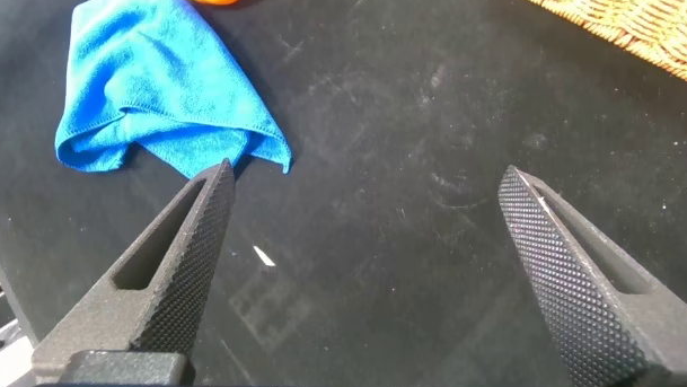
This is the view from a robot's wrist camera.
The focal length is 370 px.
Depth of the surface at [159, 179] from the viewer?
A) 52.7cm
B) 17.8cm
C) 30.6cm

C

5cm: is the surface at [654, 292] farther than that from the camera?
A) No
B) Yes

B

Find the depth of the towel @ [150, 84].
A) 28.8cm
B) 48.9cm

A

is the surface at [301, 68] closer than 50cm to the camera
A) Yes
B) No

A

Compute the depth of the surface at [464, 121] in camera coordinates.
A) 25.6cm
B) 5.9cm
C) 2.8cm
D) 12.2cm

A

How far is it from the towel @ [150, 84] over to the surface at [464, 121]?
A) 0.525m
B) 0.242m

B

